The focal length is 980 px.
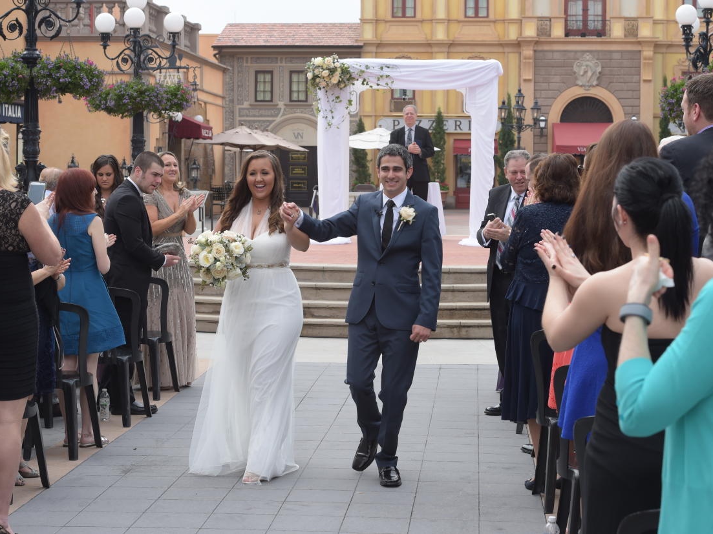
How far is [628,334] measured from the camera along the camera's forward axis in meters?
2.25

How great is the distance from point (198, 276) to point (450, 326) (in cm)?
369

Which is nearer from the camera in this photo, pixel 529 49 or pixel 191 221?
pixel 191 221

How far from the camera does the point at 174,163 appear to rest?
8.32m

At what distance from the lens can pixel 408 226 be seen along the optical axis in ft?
18.8

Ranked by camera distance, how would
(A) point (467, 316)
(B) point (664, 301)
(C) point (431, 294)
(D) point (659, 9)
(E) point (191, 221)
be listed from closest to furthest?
(B) point (664, 301) → (C) point (431, 294) → (E) point (191, 221) → (A) point (467, 316) → (D) point (659, 9)

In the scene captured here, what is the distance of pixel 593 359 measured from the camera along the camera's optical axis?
3996 mm

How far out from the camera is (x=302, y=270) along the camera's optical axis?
12.3 m

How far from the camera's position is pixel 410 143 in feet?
49.2

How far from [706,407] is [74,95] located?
11021mm

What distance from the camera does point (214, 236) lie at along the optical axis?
5.80m

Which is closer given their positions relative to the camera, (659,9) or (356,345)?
(356,345)

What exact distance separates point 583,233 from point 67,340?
364cm

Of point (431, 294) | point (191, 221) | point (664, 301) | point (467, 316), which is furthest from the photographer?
point (467, 316)

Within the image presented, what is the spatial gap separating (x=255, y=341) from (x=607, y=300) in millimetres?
3324

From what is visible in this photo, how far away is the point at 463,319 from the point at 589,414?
7.54m

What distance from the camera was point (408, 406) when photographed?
313 inches

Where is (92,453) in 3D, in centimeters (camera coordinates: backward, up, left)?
(-642, -123, 174)

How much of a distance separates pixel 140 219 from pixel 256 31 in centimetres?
3963

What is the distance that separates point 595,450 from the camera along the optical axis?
2851 millimetres

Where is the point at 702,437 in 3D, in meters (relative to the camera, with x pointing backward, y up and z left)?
(-2.13, -0.37, -0.75)

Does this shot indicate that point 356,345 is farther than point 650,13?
No

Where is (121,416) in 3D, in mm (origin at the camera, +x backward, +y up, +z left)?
(-7499, -1150, 1808)
